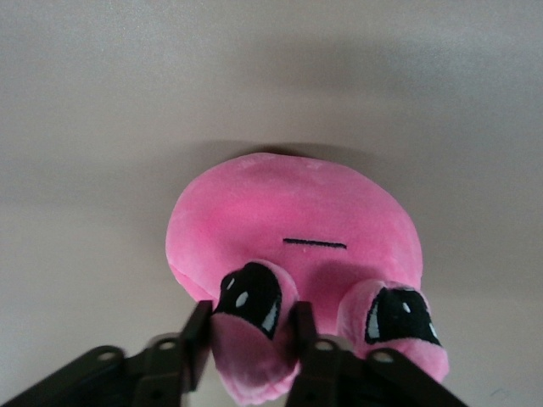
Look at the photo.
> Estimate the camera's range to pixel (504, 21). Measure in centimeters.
Around 25.2 cm.
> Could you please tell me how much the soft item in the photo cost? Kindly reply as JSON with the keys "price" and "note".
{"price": null, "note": "The price can't be told from the photo."}
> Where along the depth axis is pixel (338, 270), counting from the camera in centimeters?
Around 18.3 cm.
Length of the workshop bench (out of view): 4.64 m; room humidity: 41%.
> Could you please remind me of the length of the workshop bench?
The workshop bench is 4.64 m long.
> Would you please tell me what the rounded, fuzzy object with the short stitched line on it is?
A plush toy
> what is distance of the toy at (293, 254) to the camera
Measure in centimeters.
Around 18.5 cm.
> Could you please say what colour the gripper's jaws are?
The gripper's jaws are black.
